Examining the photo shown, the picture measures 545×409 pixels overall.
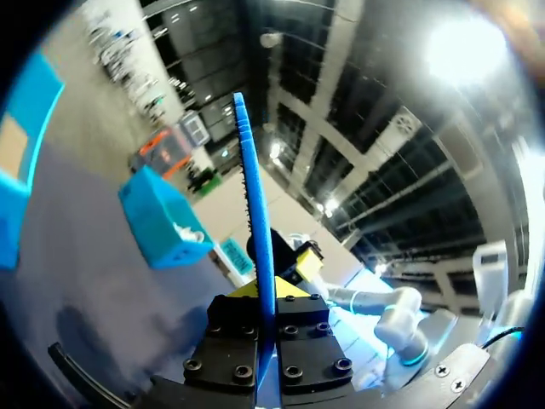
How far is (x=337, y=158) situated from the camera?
598.1 cm

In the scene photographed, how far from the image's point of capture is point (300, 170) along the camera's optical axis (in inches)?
291.43

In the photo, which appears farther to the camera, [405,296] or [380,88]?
[380,88]

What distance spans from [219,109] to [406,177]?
7146 mm

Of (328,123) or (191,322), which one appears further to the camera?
(328,123)

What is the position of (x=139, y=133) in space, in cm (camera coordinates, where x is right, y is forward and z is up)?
(-383.5, 386.8, 219.2)

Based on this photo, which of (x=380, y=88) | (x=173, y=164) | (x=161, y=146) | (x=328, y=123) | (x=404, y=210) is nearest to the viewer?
(x=161, y=146)

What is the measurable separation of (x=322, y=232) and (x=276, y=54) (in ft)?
20.06

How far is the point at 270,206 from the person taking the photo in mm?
2671

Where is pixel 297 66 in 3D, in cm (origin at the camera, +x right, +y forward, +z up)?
(89.0, 459.6, 472.9)

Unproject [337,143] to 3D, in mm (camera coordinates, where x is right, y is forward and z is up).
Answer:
(2176, 5327, 2122)

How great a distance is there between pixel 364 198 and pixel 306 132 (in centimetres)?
321.9

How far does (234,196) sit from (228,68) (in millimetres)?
5814

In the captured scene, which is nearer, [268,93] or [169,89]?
[169,89]

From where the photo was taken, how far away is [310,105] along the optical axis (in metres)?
5.34

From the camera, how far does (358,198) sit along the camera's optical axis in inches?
240.34

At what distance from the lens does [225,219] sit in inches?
105.71

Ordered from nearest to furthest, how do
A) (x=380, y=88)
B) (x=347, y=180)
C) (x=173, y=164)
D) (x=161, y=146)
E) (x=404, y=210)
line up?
(x=161, y=146) < (x=173, y=164) < (x=380, y=88) < (x=404, y=210) < (x=347, y=180)

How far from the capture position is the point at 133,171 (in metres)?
2.44

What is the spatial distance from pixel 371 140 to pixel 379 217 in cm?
281.7

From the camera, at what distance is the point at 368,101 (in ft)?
12.27

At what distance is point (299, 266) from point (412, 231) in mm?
6301

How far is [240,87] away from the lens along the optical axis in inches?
241.90
